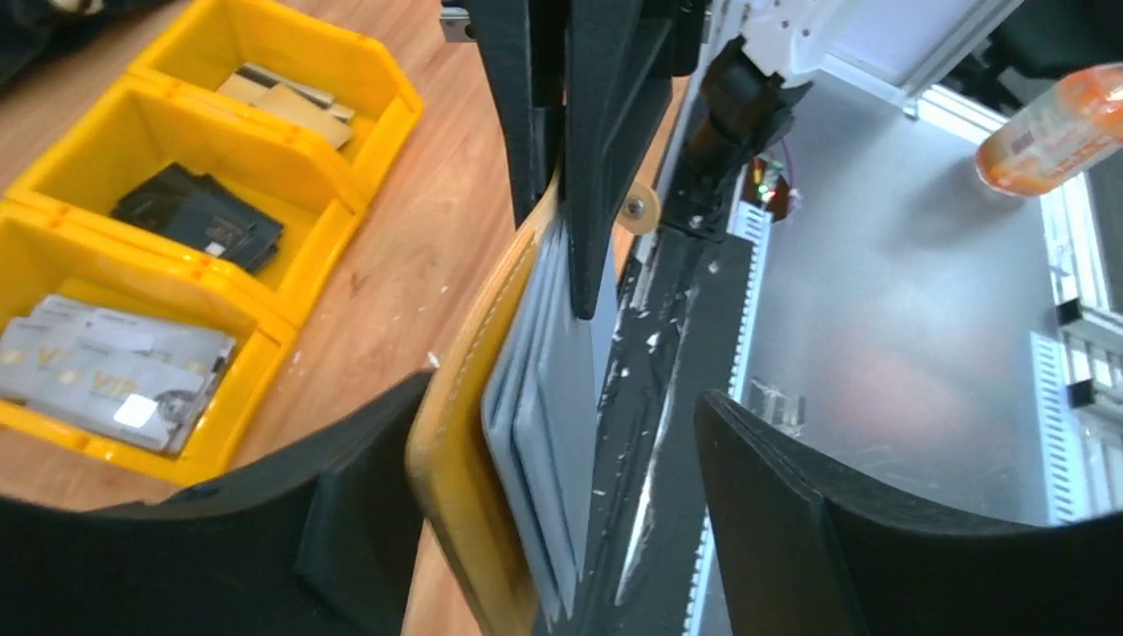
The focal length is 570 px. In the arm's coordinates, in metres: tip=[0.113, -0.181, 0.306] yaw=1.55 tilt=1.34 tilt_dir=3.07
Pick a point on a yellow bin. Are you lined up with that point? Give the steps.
Yellow bin: pixel (64, 261)
Spot straight below the gripper: (569, 394)
Gap right in the image: about -0.295 m
Gap up in the image: about 0.149 m
Image right, in the arm's axes = (cos(yaw), sin(yaw)) = (cos(1.55), sin(1.55)) = (0.021, 1.000)
Image up, in the arm's axes = (-sin(yaw), cos(yaw)) = (-1.000, 0.021)
Move = gap right * image right + gap up * image up = -0.295 * (0.021, 1.000) + 0.149 * (-1.000, 0.021) = (-0.155, -0.292) m
Target = tip + move = (0.113, -0.181) + (-0.155, -0.292) = (-0.042, -0.473) m
Distance to move = sqrt((-0.155)^2 + (-0.292)^2) = 0.331 m
Lined up (within 0.02 m)? 0.331 >= 0.02, so no
